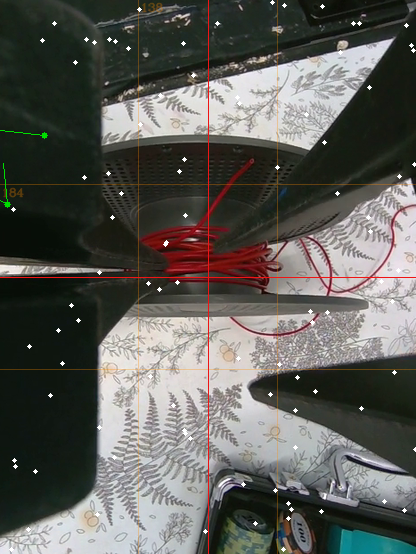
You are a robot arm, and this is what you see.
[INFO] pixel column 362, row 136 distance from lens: 8.0 cm
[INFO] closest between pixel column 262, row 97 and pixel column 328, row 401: Pixel column 328, row 401
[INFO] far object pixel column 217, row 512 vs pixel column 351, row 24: Pixel column 351, row 24
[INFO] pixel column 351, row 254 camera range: 35.1 cm
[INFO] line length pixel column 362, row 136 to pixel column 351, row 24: 42.9 cm
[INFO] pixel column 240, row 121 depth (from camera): 35.8 cm
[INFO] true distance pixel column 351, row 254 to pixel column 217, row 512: 26.0 cm
